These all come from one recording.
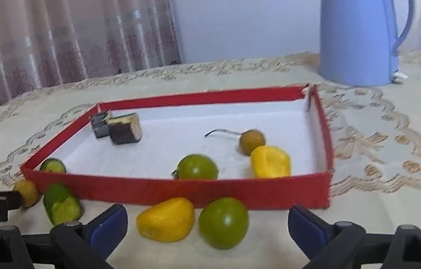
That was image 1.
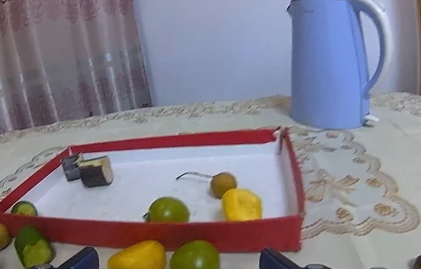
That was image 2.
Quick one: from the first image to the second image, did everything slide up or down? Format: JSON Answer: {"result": "down"}
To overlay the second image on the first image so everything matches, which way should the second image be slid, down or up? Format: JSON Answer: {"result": "up"}
